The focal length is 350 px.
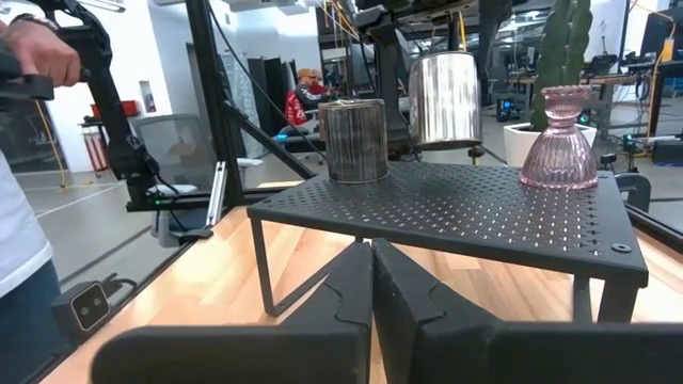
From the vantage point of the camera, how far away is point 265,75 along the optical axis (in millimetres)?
4703

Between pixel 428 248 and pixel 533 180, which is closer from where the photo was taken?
pixel 428 248

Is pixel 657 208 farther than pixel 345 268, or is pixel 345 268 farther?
pixel 657 208

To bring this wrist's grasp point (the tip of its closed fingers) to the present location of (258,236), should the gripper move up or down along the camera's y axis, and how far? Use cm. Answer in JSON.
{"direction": "down", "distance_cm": 2.6}

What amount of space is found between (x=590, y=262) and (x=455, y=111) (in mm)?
194

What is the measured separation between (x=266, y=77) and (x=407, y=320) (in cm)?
503.1

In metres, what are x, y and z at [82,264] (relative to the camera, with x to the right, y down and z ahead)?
(-1.845, 0.501, 2.475)

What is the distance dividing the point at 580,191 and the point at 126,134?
0.82 meters

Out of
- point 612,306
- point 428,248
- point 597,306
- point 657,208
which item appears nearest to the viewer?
point 612,306

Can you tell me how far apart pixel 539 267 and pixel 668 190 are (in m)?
3.72

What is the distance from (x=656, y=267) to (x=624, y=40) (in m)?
4.80

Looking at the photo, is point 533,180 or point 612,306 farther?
point 533,180

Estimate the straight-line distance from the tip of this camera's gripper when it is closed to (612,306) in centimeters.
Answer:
18.7

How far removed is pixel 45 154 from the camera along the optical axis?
14.115 feet

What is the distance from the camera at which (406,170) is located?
17.52 inches

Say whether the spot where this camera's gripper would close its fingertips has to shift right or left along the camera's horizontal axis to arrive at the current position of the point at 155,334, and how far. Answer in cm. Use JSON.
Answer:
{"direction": "left", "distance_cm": 2.9}

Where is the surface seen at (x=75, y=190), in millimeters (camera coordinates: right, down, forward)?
(-3302, -51, 4302)

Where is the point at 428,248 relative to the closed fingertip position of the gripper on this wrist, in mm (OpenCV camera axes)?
(57, 22, 151)

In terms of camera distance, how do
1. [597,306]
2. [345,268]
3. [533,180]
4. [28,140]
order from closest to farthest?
1. [345,268]
2. [533,180]
3. [597,306]
4. [28,140]

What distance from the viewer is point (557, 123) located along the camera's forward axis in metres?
0.33

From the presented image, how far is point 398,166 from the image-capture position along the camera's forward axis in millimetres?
467

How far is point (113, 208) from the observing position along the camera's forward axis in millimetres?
3656

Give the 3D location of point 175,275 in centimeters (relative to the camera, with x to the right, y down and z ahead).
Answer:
(-24.7, 12.3, 52.3)

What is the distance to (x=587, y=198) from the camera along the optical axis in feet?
0.97

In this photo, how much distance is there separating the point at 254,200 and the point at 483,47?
0.60 metres

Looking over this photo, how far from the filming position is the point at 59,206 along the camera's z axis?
383.5 cm

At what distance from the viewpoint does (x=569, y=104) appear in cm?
31.3
